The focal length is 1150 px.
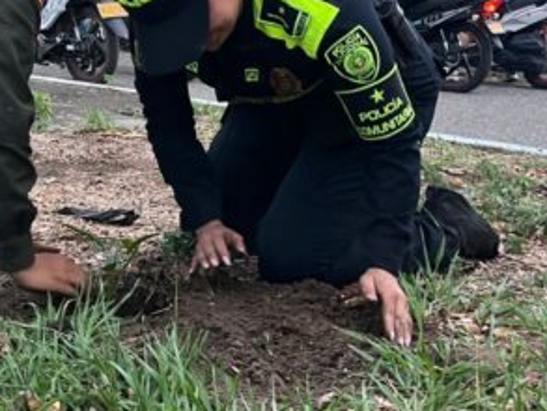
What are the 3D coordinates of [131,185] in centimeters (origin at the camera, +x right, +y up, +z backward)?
(-59, 8, -475)

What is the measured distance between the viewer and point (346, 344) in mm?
2605

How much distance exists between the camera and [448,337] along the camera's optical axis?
2.73 m

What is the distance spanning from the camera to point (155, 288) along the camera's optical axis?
298cm

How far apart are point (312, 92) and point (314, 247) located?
41cm

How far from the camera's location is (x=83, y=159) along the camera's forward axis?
17.5ft

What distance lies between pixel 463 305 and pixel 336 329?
48cm

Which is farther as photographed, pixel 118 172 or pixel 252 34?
pixel 118 172

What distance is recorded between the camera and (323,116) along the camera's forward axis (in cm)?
313

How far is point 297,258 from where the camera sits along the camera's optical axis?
120 inches

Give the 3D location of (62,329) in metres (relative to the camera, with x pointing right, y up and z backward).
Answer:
(-0.49, -0.29, -2.67)

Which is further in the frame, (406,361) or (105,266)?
(105,266)

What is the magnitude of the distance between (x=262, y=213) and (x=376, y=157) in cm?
67

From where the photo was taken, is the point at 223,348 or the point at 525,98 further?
the point at 525,98

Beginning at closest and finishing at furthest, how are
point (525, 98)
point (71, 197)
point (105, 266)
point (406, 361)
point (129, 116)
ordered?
point (406, 361)
point (105, 266)
point (71, 197)
point (129, 116)
point (525, 98)

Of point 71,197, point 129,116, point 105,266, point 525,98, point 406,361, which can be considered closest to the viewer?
point 406,361

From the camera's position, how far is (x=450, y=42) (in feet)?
31.5

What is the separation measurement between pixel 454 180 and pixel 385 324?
2.47 metres

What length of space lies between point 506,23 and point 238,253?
7.29m

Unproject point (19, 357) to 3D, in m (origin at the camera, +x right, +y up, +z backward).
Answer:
(-0.54, -0.33, -2.41)

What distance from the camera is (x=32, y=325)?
259cm

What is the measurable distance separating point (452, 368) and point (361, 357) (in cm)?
20

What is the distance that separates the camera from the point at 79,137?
601 centimetres
